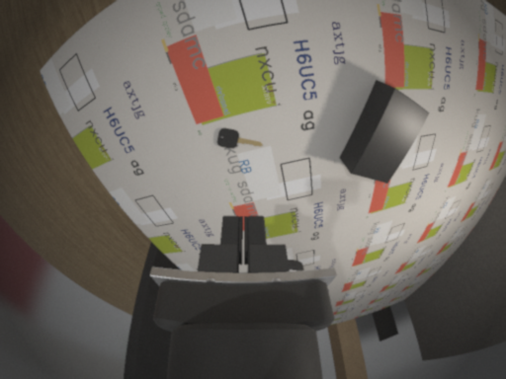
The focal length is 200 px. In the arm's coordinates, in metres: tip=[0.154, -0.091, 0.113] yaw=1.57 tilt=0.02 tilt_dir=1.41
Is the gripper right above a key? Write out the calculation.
Key: pixel (233, 139)
Spot straight below the gripper: (242, 145)
Offset right in the image ≈ -0.010 m
Offset up in the image ≈ 0.009 m
Image right, in the arm's axes = (cos(yaw), sin(yaw)) = (cos(1.57), sin(1.57)) = (0.001, 1.000)
Image up, in the arm's axes = (-sin(yaw), cos(yaw)) = (-1.000, 0.001)
Move = offset right × image right + offset up × image up = -0.010 × (0.001, 1.000) + 0.009 × (-1.000, 0.001) = (-0.009, -0.010) m
Goal = tip + move = (0.154, -0.091) + (-0.009, -0.010) = (0.145, -0.101) m
Length of the move = √((-0.009)² + (-0.010)²) = 0.013 m
Lined up (within 0.02 m)? 0.013 < 0.02, so yes
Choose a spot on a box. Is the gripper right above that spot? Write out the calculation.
Box: pixel (382, 133)
Spot straight below the gripper: (242, 145)
Offset right in the image ≈ 0.149 m
Offset up in the image ≈ 0.044 m
Image right, in the arm's axes = (cos(yaw), sin(yaw)) = (cos(1.57), sin(1.57)) = (0.001, 1.000)
Image up, in the arm's axes = (-sin(yaw), cos(yaw)) = (-1.000, 0.001)
Move = offset right × image right + offset up × image up = 0.149 × (0.001, 1.000) + 0.044 × (-1.000, 0.001) = (-0.044, 0.149) m
Goal = tip + move = (0.154, -0.091) + (-0.044, 0.149) = (0.110, 0.058) m
Length of the move = √((-0.044)² + 0.149²) = 0.155 m
Lined up (within 0.02 m)? 0.155 ≥ 0.02, so no
